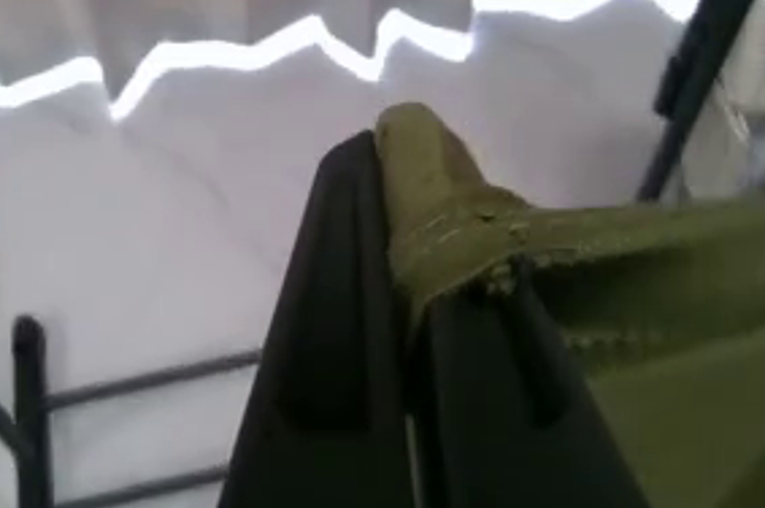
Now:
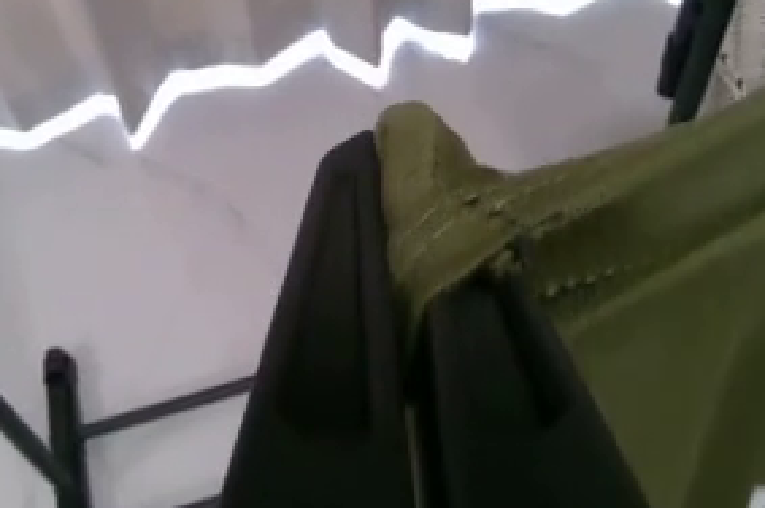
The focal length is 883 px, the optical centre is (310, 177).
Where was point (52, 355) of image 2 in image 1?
[22, 323]
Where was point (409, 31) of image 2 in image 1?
[406, 24]
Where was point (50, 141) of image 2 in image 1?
[30, 102]
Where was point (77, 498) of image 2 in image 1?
[38, 469]
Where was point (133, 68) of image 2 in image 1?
[121, 38]
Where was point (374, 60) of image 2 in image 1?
[368, 52]
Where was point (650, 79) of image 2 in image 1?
[646, 96]
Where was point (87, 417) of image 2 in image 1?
[54, 388]
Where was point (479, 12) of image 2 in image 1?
[479, 11]
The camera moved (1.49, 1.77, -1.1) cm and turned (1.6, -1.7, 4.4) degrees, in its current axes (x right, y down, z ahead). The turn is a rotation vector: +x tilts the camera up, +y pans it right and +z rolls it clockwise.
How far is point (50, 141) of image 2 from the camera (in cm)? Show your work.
Same point in image 1: (30, 102)
Lens distortion: small
With the camera's turn undone = (30, 102) rotated by (-1.6, 1.7, -4.4) degrees = (55, 148)
Shift in y = 148 − 141 = 7 px, too small to triangulate
Estimated depth ≈ 150.0 cm
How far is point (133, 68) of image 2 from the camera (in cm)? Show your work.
Same point in image 1: (121, 38)
Lens distortion: small
With the camera's turn undone = (121, 38) rotated by (-1.6, 1.7, -4.4) degrees = (140, 78)
Shift in y = 78 − 68 = 10 px
Pixels from centre = 78 − 177 = -99 px
Depth = (focal length × move down − pixels from centre × move ahead) / shift = (883 × 1.77 − (-99) × (-1.1)) / 10 = (1562.91 − 108.9) / 10 = 1454.01 / 10 = 145.4 cm
